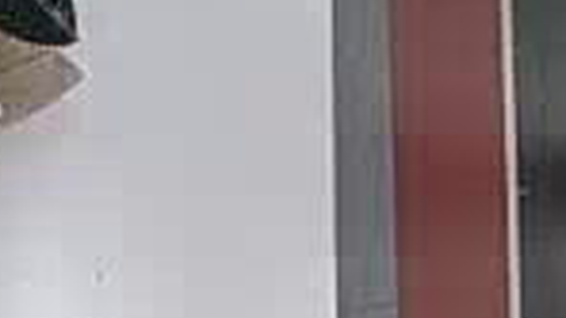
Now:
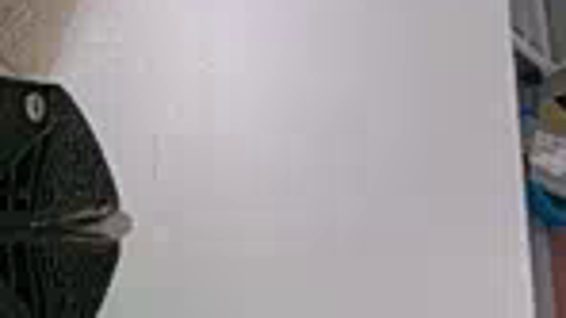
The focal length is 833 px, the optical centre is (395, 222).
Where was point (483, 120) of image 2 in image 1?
out of view
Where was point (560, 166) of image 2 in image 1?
out of view
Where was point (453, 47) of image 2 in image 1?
out of view
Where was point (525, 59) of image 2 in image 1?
out of view
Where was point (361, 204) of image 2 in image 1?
out of view
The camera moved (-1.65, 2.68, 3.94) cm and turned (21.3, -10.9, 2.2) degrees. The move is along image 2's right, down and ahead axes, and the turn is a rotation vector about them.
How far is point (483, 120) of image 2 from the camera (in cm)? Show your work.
Match in image 1: out of view, so can't triangulate
Depth ≈ 42.4 cm
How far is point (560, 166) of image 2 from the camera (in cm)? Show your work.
Match in image 1: out of view, so can't triangulate
Depth ≈ 213.7 cm
